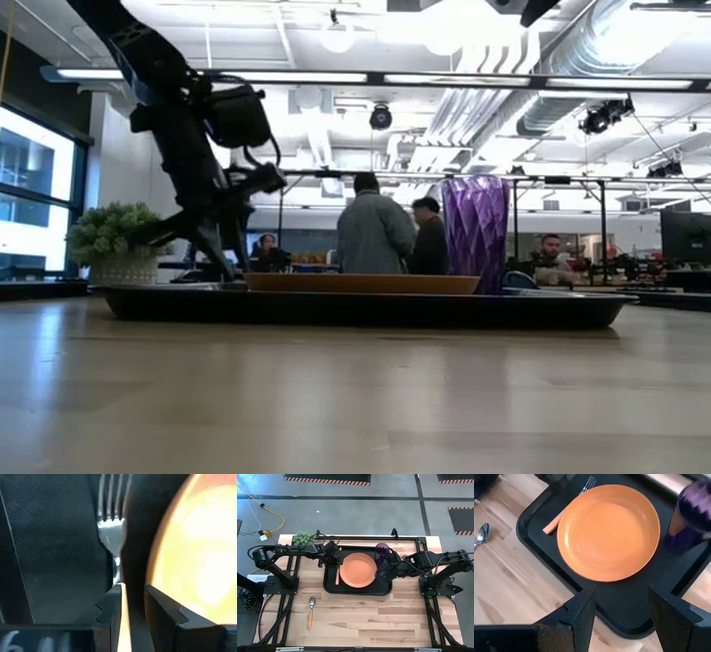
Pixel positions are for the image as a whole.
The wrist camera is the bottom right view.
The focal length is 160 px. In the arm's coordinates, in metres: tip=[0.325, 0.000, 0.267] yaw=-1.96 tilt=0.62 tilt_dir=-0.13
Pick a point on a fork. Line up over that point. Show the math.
Fork: at (554, 524)
Spot straight below the gripper: (633, 599)
Offset right in the picture ≈ -0.207 m
Offset up in the picture ≈ 0.199 m
Picture right, in the arm's axes = (cos(yaw), sin(yaw)) = (cos(-1.96), sin(-1.96)) = (-0.379, -0.925)
Picture up, in the arm's axes = (-sin(yaw), cos(yaw)) = (0.925, -0.379)
Move = offset right × picture right + offset up × picture up = -0.207 × (-0.379, -0.925) + 0.199 × (0.925, -0.379) = (0.263, 0.116) m
Goal = tip + move = (0.325, 0.000) + (0.263, 0.116) = (0.588, 0.116) m
Length of the move = √(0.263² + 0.116²) = 0.287 m
Lined up already (within 0.02 m)? 0.287 ≥ 0.02, so no
